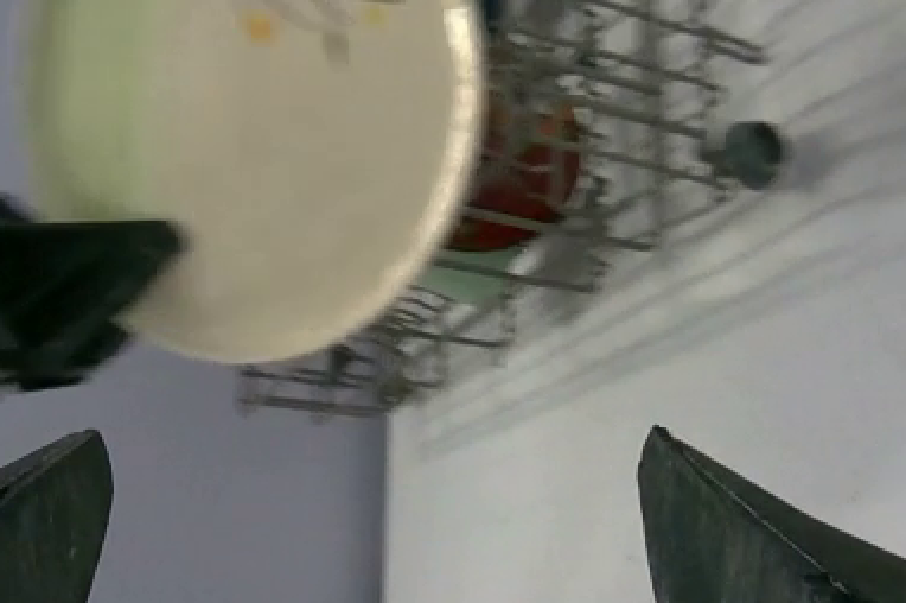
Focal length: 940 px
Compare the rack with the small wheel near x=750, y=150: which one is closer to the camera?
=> the small wheel
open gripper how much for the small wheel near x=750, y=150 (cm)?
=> 3.2 cm
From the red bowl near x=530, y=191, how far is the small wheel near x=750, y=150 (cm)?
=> 19.0 cm
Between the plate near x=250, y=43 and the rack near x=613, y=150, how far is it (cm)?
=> 31.2 cm
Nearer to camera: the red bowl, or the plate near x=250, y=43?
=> the plate
